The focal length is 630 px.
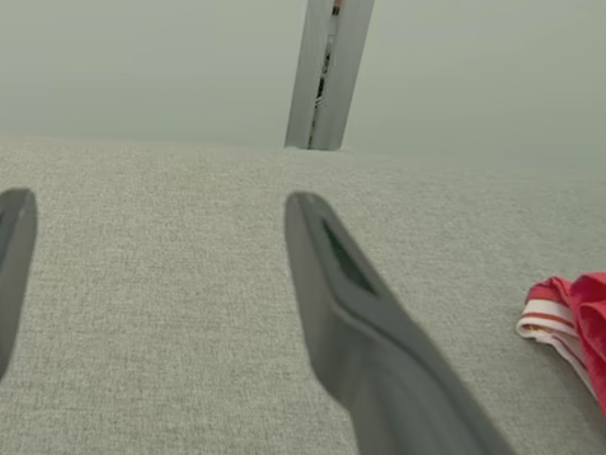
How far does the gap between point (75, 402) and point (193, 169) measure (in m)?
0.233

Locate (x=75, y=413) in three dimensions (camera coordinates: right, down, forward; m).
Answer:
(-0.092, 0.078, 0.246)

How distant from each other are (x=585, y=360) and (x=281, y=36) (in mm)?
564

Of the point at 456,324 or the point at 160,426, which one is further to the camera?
the point at 456,324

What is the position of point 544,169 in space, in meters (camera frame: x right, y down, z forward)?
(0.191, -0.049, 0.567)

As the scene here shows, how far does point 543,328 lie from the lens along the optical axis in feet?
1.108

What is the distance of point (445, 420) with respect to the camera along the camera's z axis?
0.243 ft

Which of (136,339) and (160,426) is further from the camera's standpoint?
(136,339)

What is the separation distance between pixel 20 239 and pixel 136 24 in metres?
0.697

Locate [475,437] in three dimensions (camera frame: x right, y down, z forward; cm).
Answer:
(1.7, 2.2, 7.3)

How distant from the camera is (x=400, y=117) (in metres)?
0.861

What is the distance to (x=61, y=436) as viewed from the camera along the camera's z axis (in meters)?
0.237

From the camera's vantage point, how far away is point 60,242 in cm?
33.7

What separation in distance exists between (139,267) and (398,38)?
0.572 m

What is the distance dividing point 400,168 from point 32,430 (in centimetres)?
35.6

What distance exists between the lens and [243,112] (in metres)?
0.810

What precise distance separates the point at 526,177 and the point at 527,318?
0.220 metres

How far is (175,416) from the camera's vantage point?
10.16 inches

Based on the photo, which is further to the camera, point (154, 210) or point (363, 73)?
point (363, 73)

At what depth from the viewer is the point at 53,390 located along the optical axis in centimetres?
25.3

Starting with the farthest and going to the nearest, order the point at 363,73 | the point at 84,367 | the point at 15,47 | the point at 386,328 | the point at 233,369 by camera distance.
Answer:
the point at 363,73 → the point at 15,47 → the point at 233,369 → the point at 84,367 → the point at 386,328

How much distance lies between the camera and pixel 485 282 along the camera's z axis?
1.248 ft

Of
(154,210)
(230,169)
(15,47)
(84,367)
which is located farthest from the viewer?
(15,47)
